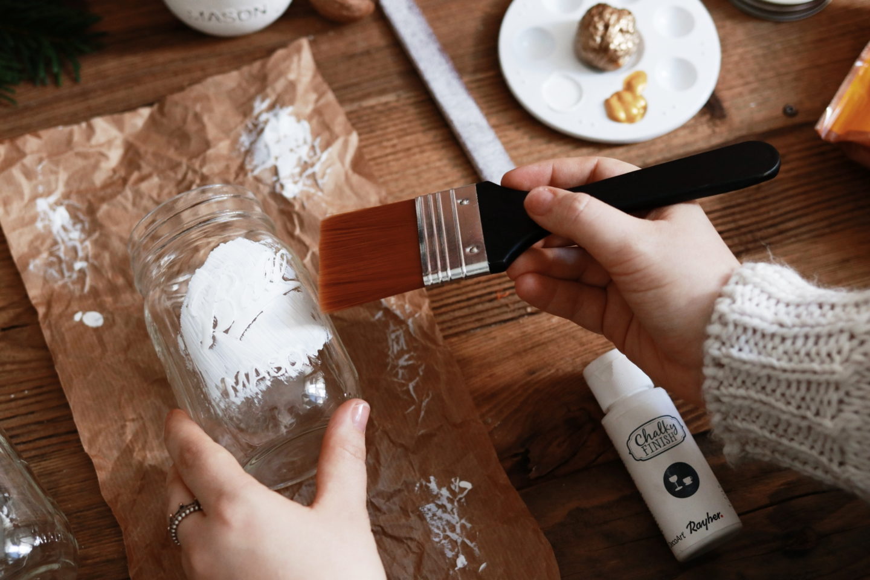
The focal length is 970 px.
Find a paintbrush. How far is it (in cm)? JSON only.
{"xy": [496, 225], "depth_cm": 42.4}
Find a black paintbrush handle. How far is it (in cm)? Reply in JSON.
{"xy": [628, 193], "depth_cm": 40.7}
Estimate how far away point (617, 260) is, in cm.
40.5
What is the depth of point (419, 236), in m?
0.425
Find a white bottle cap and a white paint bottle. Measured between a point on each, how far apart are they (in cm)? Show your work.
White bottle cap: pixel (614, 378), depth ≈ 43.9 cm
White paint bottle: pixel (661, 457), depth ≈ 43.2 cm
Offset across the image ≈ 4.0 cm
Depth offset = 43.9 − 43.2 = 0.7 cm
Straight-line distance = √(offset across the image² + depth offset²) = √(4.0² + 0.7²) = 4.1 cm
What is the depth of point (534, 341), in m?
0.484
